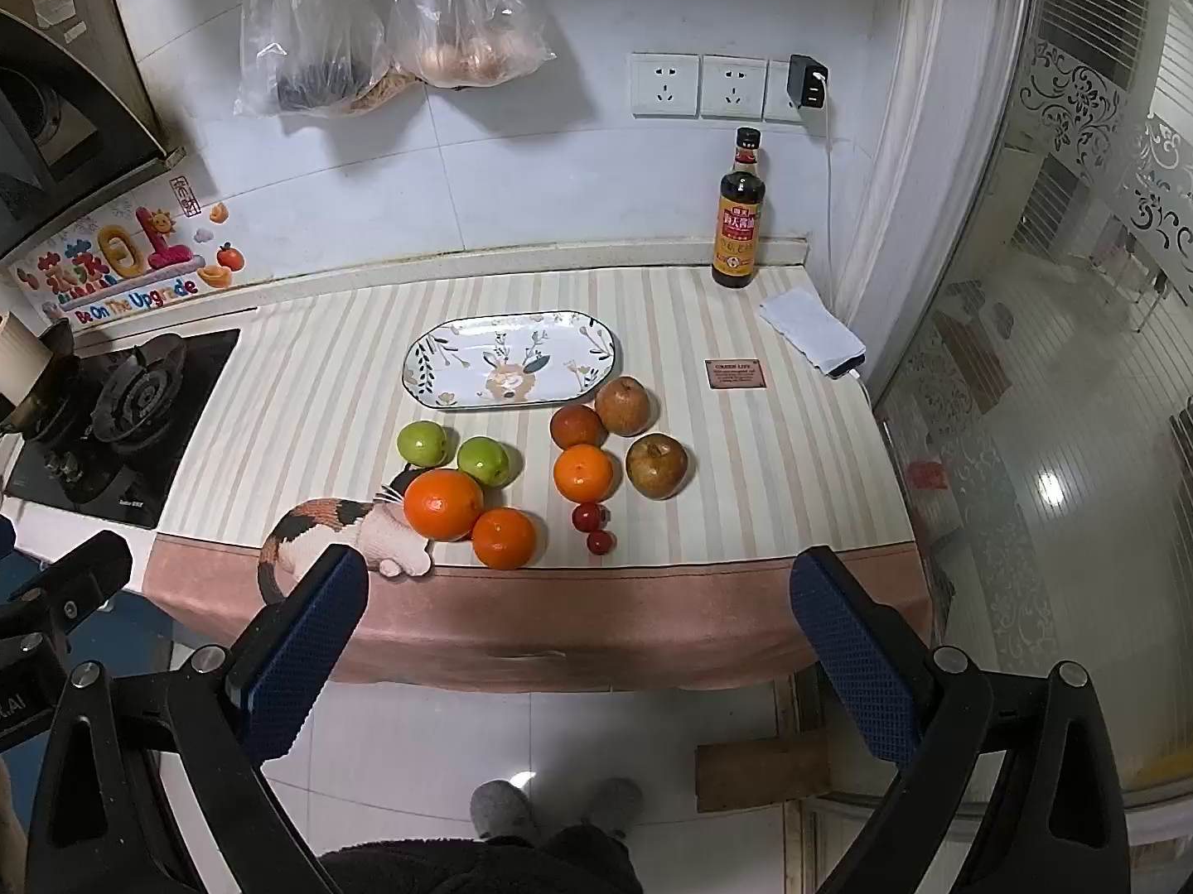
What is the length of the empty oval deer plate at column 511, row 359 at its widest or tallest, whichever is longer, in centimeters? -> ~28.6 centimeters.
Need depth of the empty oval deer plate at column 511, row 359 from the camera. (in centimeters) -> ~66.8 centimeters.
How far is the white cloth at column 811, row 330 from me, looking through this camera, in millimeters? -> ~654 millimeters.
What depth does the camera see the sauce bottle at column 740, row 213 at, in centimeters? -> ~63.4 centimeters.
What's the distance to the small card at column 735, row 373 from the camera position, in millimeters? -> ~636 millimeters.
